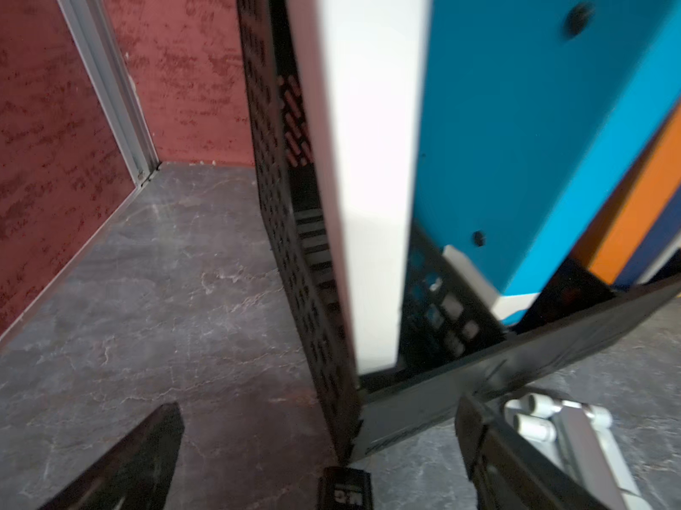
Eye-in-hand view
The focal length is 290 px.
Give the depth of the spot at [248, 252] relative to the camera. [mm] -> 298 millimetres.
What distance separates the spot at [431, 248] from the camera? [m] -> 0.188 metres from the camera.
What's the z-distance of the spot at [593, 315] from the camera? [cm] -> Looks like 16.7 centimetres.
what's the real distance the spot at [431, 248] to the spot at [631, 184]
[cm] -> approx 9.5 centimetres
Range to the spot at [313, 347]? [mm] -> Close to 195 millimetres.
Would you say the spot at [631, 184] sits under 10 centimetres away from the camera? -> No
